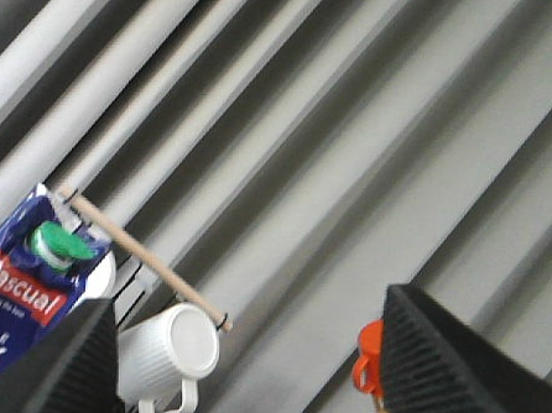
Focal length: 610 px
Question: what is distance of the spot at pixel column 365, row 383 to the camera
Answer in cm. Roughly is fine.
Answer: It's about 76 cm away.

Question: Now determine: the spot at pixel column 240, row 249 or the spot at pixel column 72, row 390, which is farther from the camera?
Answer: My answer is the spot at pixel column 240, row 249.

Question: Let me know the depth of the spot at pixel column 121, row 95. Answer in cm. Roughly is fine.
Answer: Looks like 78 cm.

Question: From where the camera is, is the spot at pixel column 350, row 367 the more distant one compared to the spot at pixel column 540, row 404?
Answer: yes

